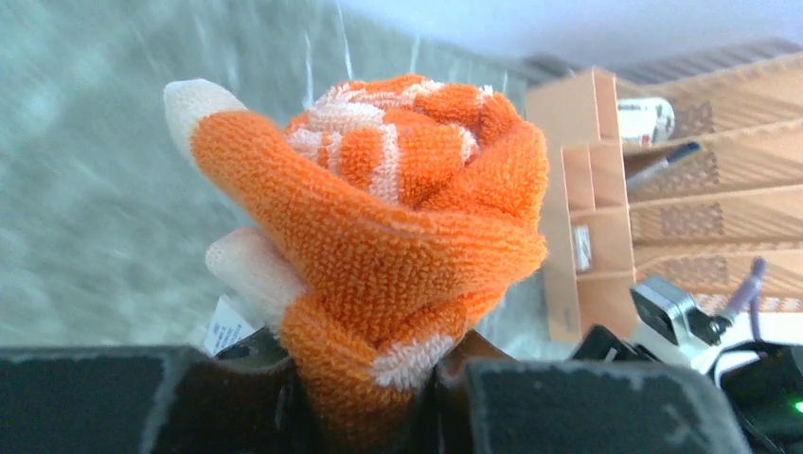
* **sideways alignment to the orange towel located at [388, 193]:** Right: 4 mm.
